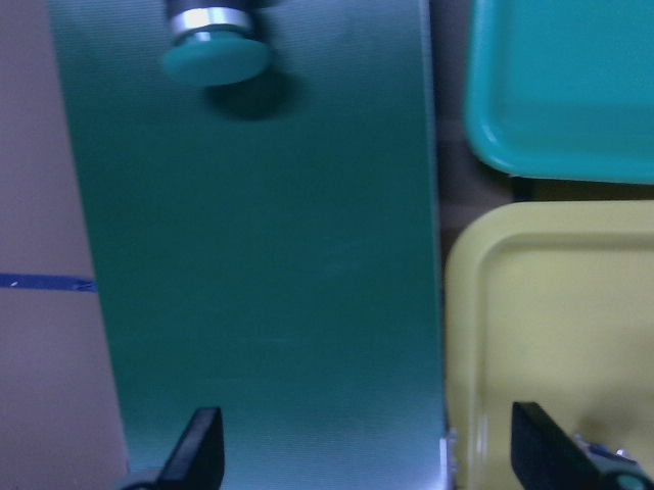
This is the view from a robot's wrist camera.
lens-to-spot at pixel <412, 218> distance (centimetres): 18
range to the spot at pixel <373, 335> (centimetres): 20
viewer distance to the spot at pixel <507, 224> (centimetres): 22
